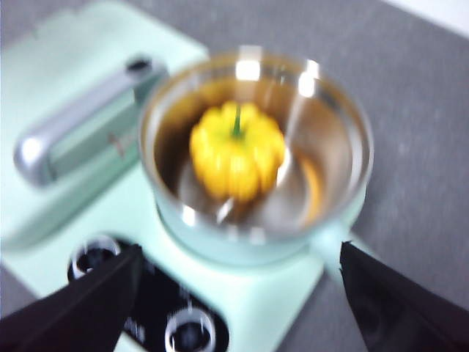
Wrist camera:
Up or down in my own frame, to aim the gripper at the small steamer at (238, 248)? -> Down.
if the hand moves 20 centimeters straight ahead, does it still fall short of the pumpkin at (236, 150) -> No.
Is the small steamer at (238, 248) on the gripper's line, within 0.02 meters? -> No.
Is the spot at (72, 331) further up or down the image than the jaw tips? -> Down.
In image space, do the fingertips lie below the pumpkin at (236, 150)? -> Yes.
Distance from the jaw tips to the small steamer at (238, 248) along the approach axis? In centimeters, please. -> 6.9 centimeters.
